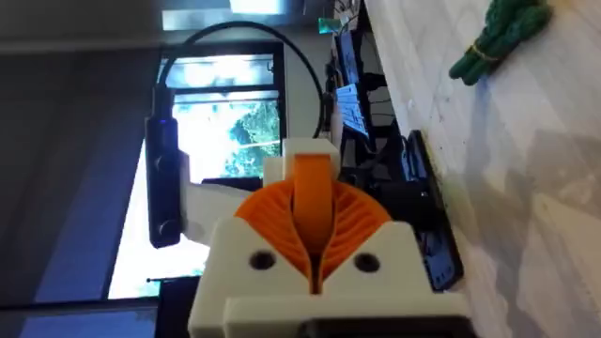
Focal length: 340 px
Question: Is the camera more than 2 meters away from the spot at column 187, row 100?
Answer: Yep.

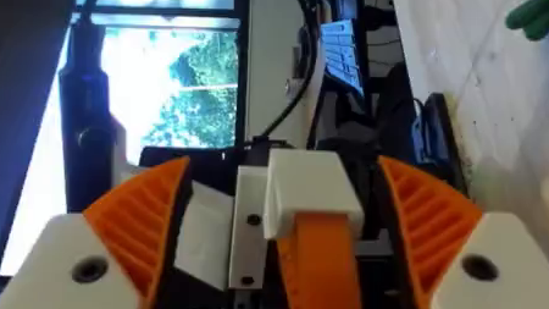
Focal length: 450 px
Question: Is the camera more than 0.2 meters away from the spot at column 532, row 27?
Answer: Yep.

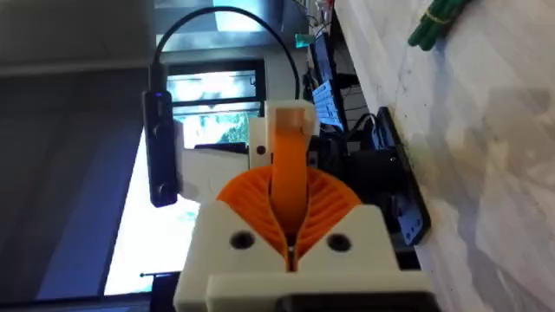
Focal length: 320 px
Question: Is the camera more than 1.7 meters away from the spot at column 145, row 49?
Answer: Yep.

